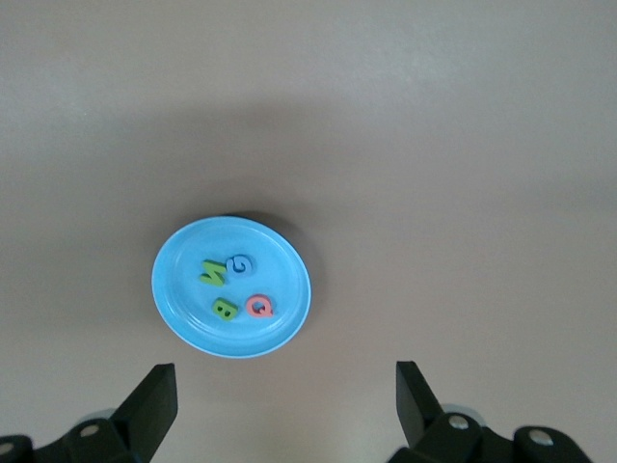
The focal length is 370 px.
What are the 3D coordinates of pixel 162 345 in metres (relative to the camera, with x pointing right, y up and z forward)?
(-0.210, -0.160, 0.526)

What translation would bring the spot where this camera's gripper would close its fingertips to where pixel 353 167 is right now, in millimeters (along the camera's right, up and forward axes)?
(60, 136, 268)

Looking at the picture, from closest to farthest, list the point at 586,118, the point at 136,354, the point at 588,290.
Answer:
the point at 586,118 < the point at 588,290 < the point at 136,354

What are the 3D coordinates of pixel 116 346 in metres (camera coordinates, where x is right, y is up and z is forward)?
(-0.278, -0.162, 0.529)

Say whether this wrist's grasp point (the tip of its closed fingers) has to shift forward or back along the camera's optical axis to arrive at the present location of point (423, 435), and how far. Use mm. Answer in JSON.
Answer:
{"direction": "back", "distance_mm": 62}

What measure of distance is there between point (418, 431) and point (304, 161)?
13.75 inches

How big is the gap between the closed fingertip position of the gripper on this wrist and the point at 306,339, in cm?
36.1

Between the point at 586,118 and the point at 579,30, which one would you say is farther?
the point at 586,118

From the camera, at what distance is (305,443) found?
1.903ft

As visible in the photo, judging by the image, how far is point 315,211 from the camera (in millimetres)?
452

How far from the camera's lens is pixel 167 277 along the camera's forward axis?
0.470m

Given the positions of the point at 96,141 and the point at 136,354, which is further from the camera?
the point at 136,354

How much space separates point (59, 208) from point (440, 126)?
467 millimetres

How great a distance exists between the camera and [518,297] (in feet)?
1.580

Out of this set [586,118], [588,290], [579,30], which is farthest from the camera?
[588,290]

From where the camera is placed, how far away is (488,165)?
425 millimetres

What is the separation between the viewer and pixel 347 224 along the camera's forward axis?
1.496 feet

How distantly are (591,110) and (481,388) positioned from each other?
0.385 m

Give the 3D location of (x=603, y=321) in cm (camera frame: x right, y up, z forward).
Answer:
(38.7, -11.7, 48.8)

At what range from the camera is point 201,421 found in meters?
0.572

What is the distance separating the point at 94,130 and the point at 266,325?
315 millimetres

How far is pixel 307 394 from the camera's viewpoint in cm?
54.8

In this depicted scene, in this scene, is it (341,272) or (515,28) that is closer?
(515,28)

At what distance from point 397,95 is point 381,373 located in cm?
37.3

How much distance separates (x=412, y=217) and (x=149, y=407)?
0.378 meters

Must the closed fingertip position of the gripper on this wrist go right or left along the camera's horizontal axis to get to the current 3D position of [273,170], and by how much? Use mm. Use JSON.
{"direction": "left", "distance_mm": 33}

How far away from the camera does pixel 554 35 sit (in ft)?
1.238
